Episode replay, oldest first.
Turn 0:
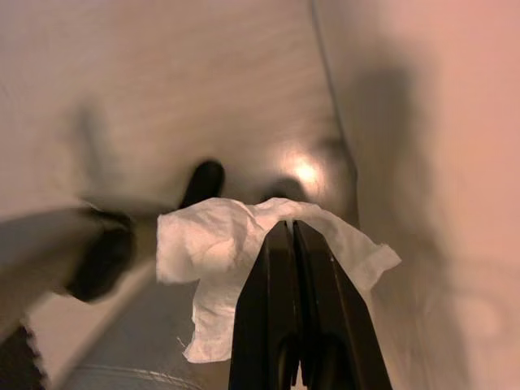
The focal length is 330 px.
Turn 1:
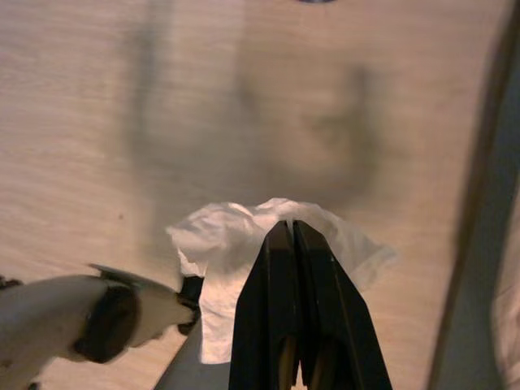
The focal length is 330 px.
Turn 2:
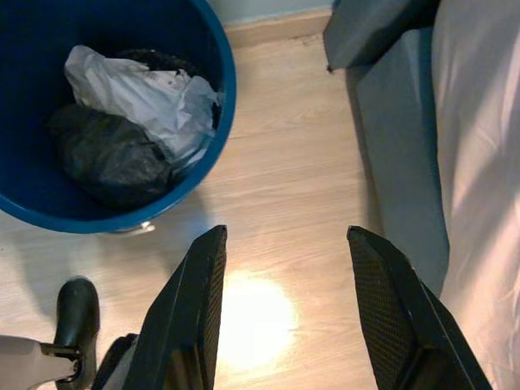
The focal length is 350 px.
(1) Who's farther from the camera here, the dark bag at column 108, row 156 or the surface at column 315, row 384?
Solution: the surface at column 315, row 384
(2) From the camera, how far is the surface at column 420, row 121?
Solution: 43.2 cm
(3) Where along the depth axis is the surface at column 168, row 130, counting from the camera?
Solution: 48.8 cm
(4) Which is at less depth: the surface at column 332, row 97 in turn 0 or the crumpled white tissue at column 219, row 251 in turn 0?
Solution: the crumpled white tissue at column 219, row 251 in turn 0
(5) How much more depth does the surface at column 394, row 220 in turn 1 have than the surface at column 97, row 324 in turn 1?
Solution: 24.4 cm
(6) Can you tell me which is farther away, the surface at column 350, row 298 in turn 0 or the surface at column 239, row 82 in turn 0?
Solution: the surface at column 239, row 82 in turn 0
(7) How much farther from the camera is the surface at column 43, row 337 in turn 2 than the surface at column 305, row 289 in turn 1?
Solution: 49.7 cm
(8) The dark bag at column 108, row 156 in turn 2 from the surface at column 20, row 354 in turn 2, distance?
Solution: 26.3 cm
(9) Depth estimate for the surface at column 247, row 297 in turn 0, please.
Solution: 7.8 cm
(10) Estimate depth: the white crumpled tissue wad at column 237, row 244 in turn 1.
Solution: 12.3 cm
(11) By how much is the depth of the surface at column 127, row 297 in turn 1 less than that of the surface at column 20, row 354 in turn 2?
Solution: 6.0 cm
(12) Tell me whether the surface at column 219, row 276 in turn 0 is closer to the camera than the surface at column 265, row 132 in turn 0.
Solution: yes
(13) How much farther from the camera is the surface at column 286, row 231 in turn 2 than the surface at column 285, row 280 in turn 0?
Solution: 56.5 cm
